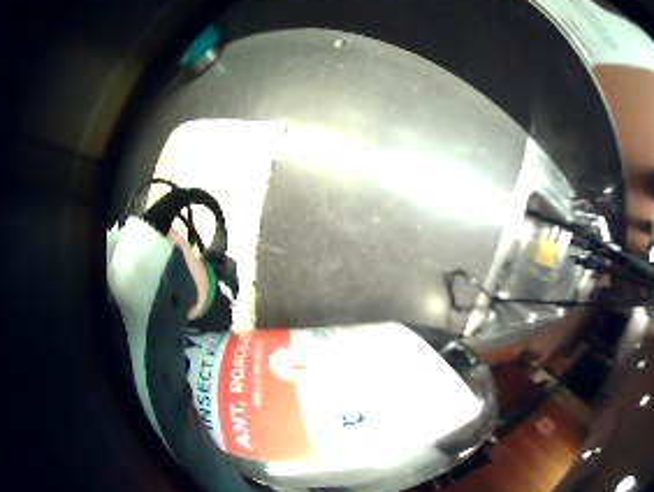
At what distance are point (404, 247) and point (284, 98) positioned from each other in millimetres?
310

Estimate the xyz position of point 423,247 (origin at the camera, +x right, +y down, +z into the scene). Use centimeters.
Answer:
(15.0, 0.2, 27.2)

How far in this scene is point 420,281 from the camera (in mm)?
287

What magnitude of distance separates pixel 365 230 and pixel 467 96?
312 millimetres

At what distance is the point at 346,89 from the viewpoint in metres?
0.233

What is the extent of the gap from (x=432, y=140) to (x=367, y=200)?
143 mm

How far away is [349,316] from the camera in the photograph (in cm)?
31.3

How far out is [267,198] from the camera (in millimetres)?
280

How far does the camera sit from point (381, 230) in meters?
0.275

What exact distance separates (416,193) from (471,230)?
12.5 centimetres

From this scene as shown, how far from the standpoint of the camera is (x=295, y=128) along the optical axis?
25.4cm

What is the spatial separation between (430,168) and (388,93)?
142mm

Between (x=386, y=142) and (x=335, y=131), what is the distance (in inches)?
3.06

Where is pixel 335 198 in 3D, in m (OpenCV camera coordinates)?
(0.009, -0.067, 0.271)

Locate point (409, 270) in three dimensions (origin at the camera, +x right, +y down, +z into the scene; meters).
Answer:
(0.130, 0.040, 0.283)

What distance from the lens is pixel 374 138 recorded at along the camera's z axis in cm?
24.6

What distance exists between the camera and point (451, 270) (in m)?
0.277

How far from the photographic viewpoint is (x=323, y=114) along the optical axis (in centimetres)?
24.6
